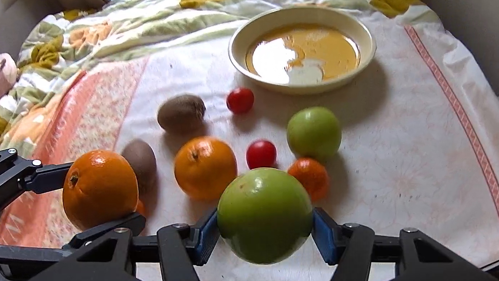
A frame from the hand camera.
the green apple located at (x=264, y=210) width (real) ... 5cm
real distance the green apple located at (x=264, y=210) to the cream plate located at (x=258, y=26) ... 35cm
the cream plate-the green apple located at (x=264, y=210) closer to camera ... The green apple
